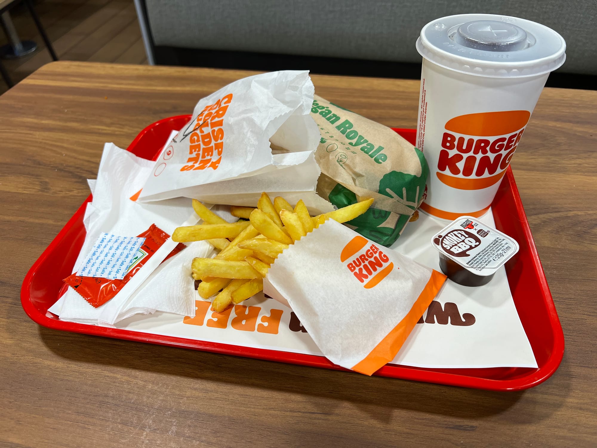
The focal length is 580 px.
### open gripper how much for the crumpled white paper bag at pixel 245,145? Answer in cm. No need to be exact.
My estimate is 12cm.

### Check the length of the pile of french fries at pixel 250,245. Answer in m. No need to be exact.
Roughly 0.14m.

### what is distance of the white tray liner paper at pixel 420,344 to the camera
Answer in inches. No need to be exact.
Roughly 16in from the viewpoint.

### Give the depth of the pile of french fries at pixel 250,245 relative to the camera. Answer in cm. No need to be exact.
The pile of french fries at pixel 250,245 sits about 40cm away.

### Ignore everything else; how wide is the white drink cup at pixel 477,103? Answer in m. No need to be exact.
Looks like 0.08m.

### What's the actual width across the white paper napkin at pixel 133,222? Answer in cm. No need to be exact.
Looks like 11cm.

